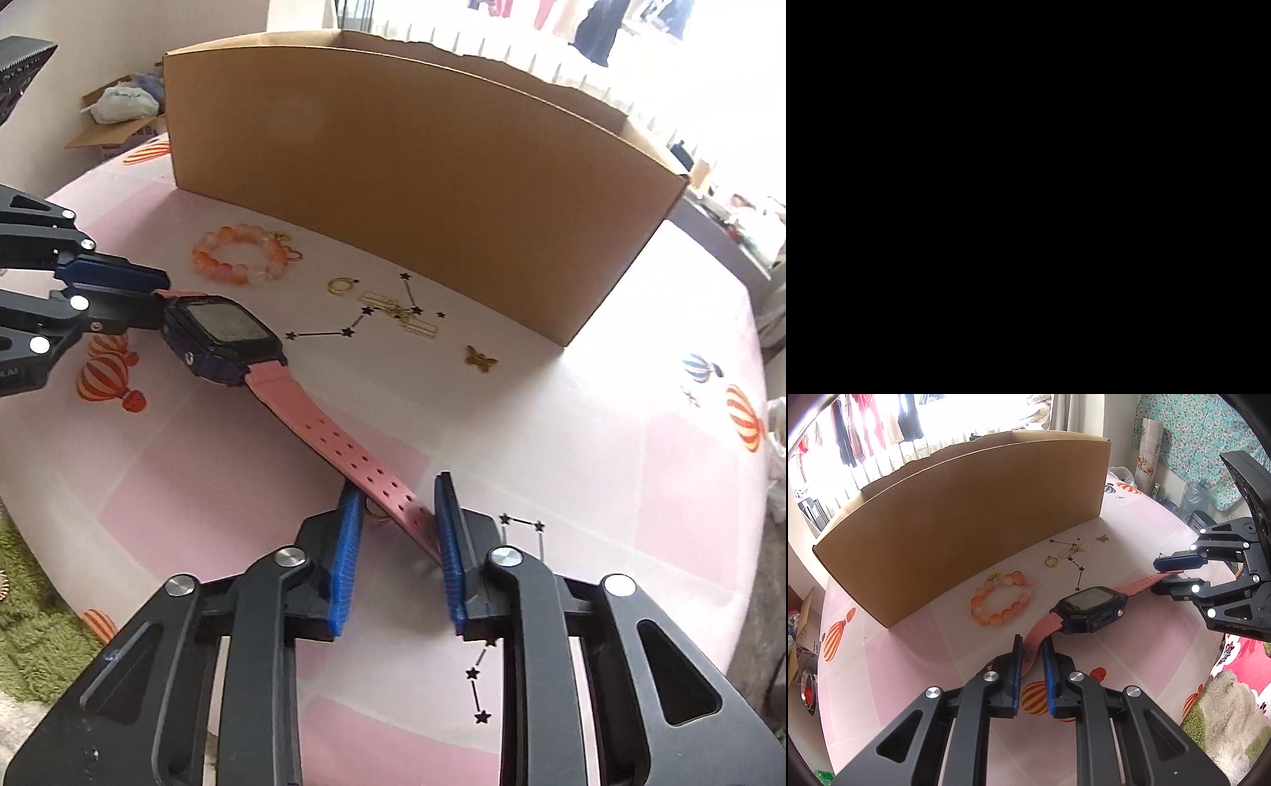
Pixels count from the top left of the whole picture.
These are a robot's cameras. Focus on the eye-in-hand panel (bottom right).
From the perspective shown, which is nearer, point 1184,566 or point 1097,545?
point 1184,566

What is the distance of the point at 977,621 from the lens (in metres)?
0.151

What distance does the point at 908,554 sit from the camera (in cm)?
11.9

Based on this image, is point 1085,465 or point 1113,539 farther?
point 1113,539

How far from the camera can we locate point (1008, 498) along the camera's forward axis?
0.138m

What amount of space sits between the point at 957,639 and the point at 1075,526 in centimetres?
18.9

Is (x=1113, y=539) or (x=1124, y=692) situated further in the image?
(x=1113, y=539)

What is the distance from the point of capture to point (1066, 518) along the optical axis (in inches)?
7.83

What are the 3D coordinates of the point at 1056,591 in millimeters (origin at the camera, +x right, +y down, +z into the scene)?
(23, -6, 164)

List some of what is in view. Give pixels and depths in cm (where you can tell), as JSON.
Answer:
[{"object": "gold ring", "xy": [1051, 561]}, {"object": "tall open cardboard box", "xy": [969, 515], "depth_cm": 13.0}, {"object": "pink table cloth", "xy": [1135, 665], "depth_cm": 11.7}, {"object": "gold bar charm", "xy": [1075, 551], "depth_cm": 19.3}, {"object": "gold butterfly", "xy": [1103, 538], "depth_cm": 20.5}, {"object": "orange bead bracelet", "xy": [999, 602]}]

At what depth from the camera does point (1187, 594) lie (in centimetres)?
11.1

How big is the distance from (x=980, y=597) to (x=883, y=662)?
0.391ft

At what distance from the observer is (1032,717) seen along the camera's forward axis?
104 mm

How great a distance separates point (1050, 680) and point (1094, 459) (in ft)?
0.682

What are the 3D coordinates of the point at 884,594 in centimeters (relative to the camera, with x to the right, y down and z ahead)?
(-12.6, -0.2, 12.5)

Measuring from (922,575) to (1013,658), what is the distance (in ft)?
0.353

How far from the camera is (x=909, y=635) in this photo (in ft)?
0.478

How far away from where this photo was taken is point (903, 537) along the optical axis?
107 mm
